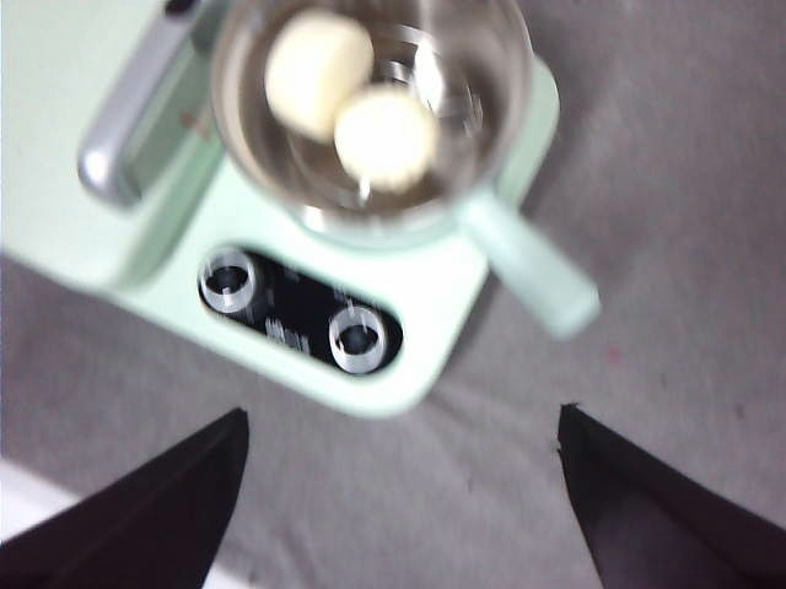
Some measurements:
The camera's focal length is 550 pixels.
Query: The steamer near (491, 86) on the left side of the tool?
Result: nope
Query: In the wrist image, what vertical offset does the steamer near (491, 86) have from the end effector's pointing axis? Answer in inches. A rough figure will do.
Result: 3 inches up
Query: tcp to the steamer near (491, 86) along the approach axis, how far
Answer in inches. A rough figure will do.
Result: 8 inches
